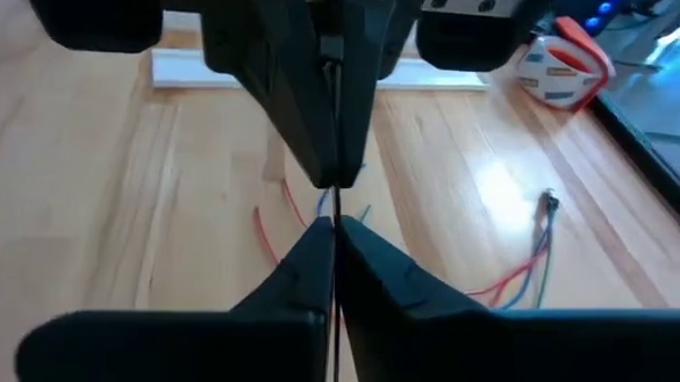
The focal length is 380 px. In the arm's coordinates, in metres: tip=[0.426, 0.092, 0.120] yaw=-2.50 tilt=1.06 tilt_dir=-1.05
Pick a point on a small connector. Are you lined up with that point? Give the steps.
Small connector: at (549, 201)
Where the gripper would land, going straight down: (275, 359)
Gap right in the picture ≈ 0.255 m
Gap up in the picture ≈ 0.151 m
Picture right, in the arm's axes = (cos(yaw), sin(yaw)) = (cos(-2.50), sin(-2.50)) = (-0.801, -0.598)
Picture up, in the arm's axes = (-sin(yaw), cos(yaw)) = (0.598, -0.801)
Move = gap right · picture right + gap up · picture up = 0.255 · (-0.801, -0.598) + 0.151 · (0.598, -0.801) = (-0.114, -0.273) m
New position = tip + move = (0.426, 0.092) + (-0.114, -0.273) = (0.312, -0.181) m
Length of the move = √((-0.114)² + (-0.273)²) = 0.296 m
Lined up (within 0.02 m)? 0.296 ≥ 0.02, so no
